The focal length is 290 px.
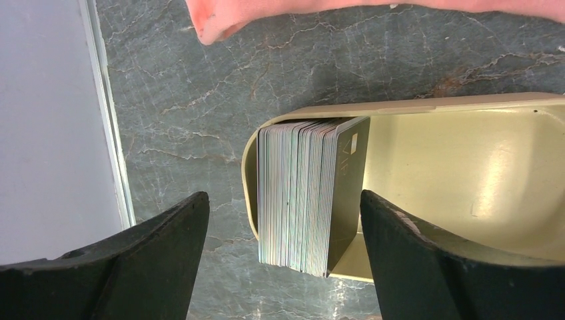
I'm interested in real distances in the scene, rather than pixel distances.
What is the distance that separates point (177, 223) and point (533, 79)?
0.184 m

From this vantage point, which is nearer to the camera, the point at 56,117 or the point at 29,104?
the point at 29,104

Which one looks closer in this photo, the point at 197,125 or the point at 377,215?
the point at 377,215

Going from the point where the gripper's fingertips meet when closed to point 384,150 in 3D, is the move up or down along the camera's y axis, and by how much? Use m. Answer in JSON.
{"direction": "up", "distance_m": 0.025}

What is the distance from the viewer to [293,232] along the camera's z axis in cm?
16.0

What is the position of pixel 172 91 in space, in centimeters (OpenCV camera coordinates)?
(-9.2, -5.6, 23.2)

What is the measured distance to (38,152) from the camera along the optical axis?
27.2 cm

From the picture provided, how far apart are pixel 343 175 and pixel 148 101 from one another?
18.3 centimetres

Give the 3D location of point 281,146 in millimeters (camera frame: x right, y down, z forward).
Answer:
(-3, -7, 148)

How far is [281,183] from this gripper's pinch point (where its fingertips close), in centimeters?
0.8

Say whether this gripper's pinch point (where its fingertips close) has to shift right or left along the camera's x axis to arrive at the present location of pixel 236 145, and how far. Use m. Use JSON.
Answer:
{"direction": "left", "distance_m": 0.038}

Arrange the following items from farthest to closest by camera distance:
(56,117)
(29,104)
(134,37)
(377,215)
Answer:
(56,117), (29,104), (134,37), (377,215)

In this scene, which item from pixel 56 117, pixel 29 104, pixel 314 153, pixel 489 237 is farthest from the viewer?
pixel 56 117

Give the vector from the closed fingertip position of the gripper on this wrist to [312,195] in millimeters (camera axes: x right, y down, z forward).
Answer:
(15, -1, 0)

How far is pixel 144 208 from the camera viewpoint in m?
0.289

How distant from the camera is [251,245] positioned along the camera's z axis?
9.92 inches

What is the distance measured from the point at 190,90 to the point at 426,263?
204mm

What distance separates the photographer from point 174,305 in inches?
4.07

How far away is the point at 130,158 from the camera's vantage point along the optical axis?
0.274 metres

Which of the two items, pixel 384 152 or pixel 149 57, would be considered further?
pixel 149 57

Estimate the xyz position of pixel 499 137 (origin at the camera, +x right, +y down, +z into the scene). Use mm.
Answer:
(118, -13, 158)

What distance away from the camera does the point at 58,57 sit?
0.271m

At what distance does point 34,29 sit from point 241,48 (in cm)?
20.3

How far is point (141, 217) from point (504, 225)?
1.008ft

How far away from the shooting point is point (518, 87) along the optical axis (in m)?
0.151

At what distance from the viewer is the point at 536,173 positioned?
158 mm

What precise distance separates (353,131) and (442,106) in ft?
0.145
